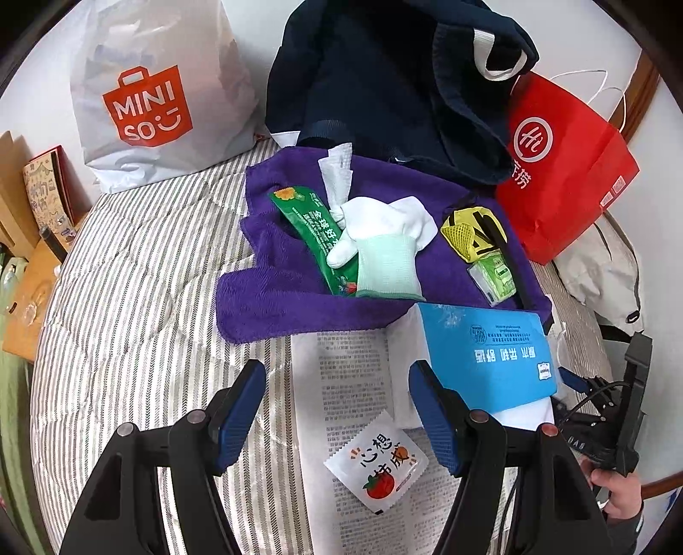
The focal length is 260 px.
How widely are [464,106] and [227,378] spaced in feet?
1.347

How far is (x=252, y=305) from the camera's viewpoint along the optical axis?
176 mm

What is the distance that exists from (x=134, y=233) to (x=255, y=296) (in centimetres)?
18.2

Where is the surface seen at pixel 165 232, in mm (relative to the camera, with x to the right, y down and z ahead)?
(-179, -66, 224)

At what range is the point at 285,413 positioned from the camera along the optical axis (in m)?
0.174

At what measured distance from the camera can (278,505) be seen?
135 mm

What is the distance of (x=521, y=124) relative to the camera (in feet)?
0.920

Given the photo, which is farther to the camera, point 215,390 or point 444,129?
point 444,129

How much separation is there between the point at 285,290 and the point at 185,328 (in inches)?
3.67

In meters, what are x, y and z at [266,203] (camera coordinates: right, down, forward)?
(-0.064, -0.084, 0.219)

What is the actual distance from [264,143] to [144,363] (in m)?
0.335

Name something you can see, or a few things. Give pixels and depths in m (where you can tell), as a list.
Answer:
- yellow mesh bag (465,232)
- purple towel (273,299): 0.176 m
- newspaper (350,422): 0.181 m
- small tomato-print sachet (378,465): 0.163 m
- blue tissue pack (487,358): 0.164 m
- red paper bag (567,170)

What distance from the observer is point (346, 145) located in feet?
0.726

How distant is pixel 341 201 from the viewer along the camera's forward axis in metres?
0.242

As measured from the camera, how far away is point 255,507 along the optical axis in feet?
0.429

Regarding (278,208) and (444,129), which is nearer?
(278,208)

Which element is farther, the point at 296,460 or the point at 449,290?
the point at 449,290

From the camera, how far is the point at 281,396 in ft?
0.593
